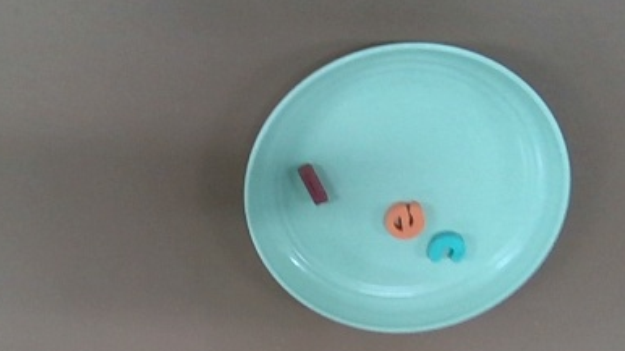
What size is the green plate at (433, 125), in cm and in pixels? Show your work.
Actual size ≈ 19.3 cm
Edges: (246, 186), (569, 186)
Size in pixels = 569 − 246 = 323 px
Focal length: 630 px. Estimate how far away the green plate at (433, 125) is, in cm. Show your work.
Distance = focal length × actual size ÷ size in pixels = 630 × 19.3 ÷ 323 = 37.6 cm
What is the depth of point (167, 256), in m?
0.450
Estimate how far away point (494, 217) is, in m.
0.405
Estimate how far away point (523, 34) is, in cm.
35.3
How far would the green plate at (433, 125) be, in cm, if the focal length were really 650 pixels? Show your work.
Distance = focal length × actual size ÷ size in pixels = 650 × 19.3 ÷ 323 = 38.8 cm
